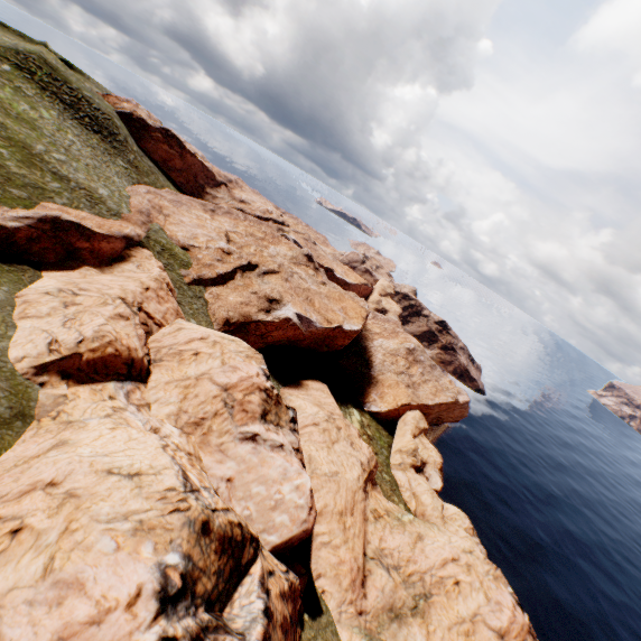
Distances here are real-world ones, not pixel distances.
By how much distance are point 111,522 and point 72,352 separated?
11.5 metres

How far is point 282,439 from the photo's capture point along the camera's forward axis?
2392 cm

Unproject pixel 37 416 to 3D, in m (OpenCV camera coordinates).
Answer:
(-13.44, 4.56, 16.39)

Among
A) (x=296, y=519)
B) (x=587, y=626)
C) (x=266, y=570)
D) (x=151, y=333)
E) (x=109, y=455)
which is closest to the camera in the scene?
(x=109, y=455)

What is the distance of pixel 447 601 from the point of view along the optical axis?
2577 cm

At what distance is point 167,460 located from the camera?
1411cm

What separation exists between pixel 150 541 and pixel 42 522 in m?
3.52

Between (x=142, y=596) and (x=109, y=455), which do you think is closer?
(x=142, y=596)

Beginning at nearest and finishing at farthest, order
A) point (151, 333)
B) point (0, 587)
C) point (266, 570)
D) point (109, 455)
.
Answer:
point (0, 587), point (109, 455), point (266, 570), point (151, 333)

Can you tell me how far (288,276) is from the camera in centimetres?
5296

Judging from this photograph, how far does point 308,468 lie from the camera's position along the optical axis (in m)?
28.2

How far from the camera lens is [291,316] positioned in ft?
135

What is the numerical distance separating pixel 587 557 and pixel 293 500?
62439 mm

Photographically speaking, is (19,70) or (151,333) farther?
(19,70)

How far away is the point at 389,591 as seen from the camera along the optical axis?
25.2m

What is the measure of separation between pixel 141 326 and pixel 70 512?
16912 millimetres

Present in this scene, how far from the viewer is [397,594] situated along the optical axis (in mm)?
25146

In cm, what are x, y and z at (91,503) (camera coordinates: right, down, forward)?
(-756, 605, 1141)

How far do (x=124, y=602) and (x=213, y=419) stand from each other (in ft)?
43.4

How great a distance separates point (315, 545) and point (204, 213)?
1979 inches

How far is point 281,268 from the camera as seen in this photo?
52908mm

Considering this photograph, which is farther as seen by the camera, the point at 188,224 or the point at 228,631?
the point at 188,224

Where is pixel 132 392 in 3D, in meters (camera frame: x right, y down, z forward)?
(-11.34, 4.38, 21.10)
